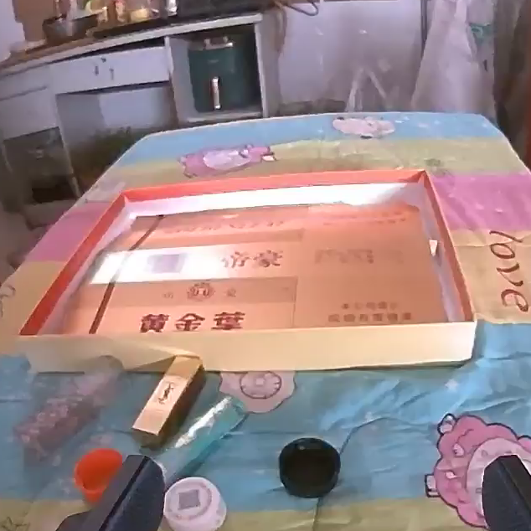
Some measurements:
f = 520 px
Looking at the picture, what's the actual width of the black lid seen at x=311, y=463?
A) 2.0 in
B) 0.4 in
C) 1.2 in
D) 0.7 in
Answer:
C) 1.2 in
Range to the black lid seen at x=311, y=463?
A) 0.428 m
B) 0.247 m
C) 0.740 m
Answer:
B) 0.247 m
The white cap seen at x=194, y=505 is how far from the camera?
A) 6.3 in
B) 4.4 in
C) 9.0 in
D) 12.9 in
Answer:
C) 9.0 in
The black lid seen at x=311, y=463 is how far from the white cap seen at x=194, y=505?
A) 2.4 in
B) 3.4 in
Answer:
A) 2.4 in
